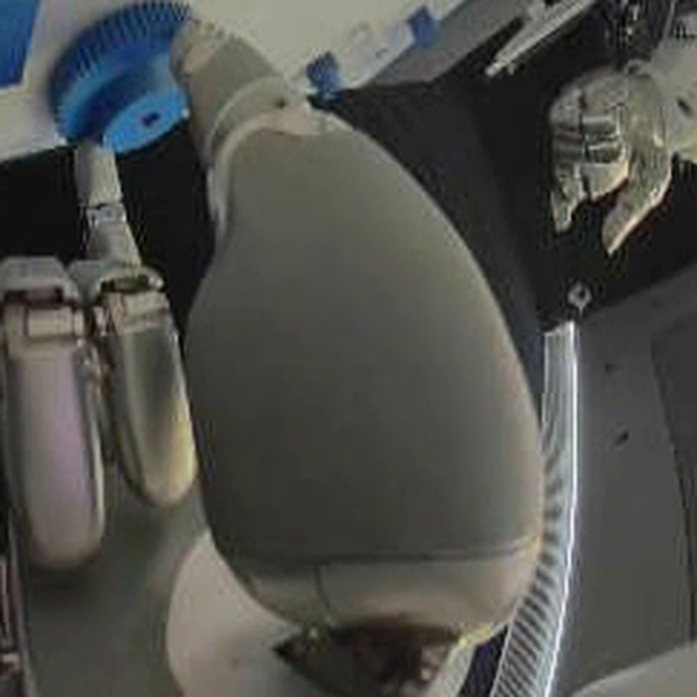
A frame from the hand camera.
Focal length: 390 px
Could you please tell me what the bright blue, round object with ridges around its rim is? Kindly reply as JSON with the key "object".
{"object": "gear"}
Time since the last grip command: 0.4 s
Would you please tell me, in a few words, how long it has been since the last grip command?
0.4 seconds
Between pixel (305,53) and pixel (133,119), which is further from where the shot was taken?
pixel (305,53)
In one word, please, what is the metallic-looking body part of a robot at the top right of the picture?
Hand
How far away does the blue gear @ (121,76) sit from the point where this was shot (millimetres)? No need to be exact.
84
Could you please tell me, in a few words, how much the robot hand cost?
Sorry, the photo can't tell.
